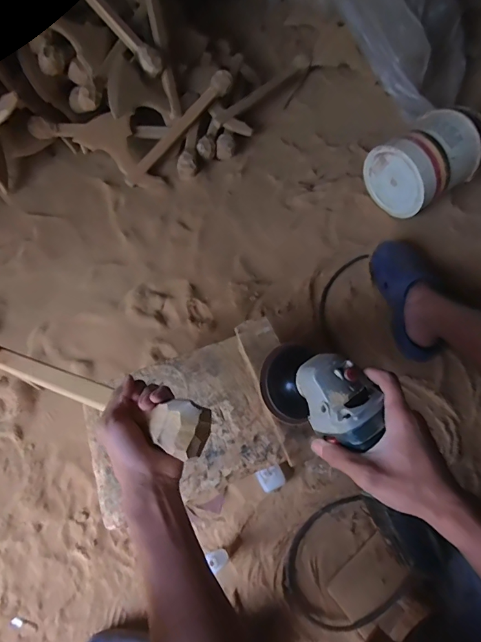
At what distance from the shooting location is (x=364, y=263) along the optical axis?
3.004 ft

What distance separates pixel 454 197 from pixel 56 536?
1.115 metres

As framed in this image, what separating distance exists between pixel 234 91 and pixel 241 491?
3.345 ft

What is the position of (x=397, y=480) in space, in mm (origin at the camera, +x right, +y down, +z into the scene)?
(146, 149, 370)

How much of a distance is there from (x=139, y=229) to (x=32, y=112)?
1.166 ft

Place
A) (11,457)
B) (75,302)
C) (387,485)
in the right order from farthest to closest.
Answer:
(75,302) → (11,457) → (387,485)

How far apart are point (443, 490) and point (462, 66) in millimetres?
1146

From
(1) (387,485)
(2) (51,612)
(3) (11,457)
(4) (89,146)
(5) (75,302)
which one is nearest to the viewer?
(1) (387,485)

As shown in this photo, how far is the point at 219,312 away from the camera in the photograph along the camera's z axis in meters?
0.844

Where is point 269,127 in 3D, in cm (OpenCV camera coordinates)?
(7.7, -51.5, 105.8)

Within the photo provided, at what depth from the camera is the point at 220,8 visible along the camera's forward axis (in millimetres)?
1171

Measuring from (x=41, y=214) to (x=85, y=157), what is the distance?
20.4cm

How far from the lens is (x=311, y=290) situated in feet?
2.869

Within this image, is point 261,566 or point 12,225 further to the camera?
point 12,225

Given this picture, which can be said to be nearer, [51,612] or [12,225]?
[51,612]

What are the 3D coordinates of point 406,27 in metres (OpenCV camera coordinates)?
(0.400, -0.704, 0.951)

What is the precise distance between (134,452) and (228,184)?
2.528 ft

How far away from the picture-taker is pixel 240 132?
1.035 metres

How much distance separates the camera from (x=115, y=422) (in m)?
0.400

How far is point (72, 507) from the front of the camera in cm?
68.0

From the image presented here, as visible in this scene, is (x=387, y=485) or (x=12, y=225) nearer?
(x=387, y=485)

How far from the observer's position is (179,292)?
0.866 m

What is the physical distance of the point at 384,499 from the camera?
37.2cm
